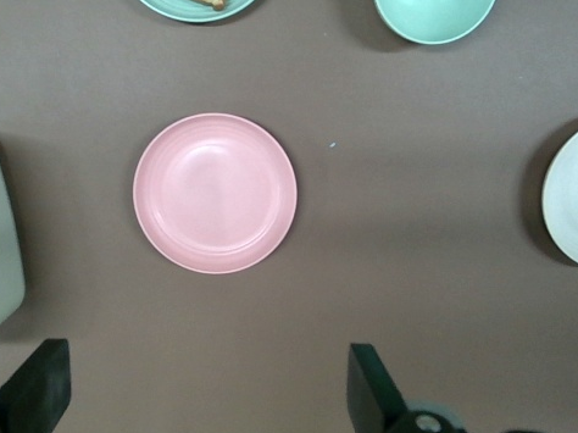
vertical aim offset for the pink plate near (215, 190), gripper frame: 2.4 cm up.
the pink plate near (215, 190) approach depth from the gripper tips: 43.0 cm.
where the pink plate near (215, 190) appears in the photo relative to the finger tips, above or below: Above.
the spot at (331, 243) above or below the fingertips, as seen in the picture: Above.
